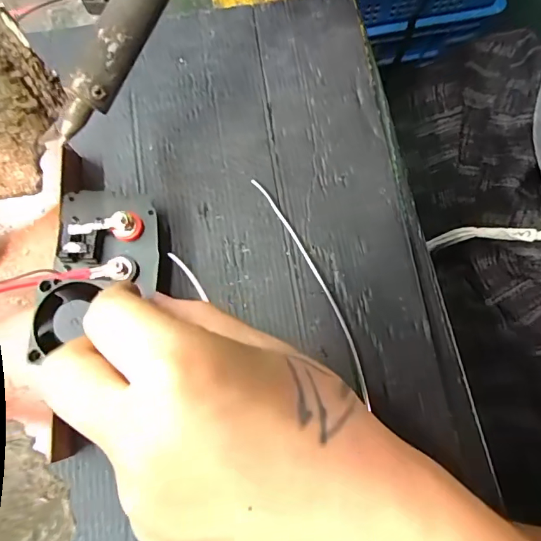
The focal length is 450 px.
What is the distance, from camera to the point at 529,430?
325mm

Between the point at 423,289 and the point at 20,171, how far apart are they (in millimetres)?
220

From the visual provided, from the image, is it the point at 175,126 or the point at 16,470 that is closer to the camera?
the point at 16,470

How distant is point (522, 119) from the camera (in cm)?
36.0

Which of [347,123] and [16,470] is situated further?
[347,123]

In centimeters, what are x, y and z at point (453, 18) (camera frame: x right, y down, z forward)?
(31.9, -44.1, 77.8)

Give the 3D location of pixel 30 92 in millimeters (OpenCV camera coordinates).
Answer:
(-111, -82, 206)

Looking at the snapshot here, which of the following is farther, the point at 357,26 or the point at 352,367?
the point at 357,26

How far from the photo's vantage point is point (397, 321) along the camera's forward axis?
0.236m

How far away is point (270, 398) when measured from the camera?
0.424 ft

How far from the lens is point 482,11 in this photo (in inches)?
30.31

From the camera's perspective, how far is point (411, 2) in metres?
0.735

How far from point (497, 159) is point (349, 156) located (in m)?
0.191

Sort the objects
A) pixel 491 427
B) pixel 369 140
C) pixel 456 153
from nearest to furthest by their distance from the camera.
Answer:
pixel 369 140
pixel 491 427
pixel 456 153

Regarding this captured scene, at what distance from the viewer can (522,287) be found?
0.339 metres

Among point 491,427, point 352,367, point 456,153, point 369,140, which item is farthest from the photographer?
point 456,153

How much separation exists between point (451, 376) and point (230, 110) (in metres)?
0.198

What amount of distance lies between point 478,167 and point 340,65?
0.177 m

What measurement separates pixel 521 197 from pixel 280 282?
21.9 cm

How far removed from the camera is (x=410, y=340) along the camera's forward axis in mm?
235

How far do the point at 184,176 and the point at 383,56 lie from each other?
28.26 inches

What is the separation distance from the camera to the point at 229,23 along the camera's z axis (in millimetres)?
285

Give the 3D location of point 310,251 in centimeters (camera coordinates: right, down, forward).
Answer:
(2.2, -1.1, 25.0)
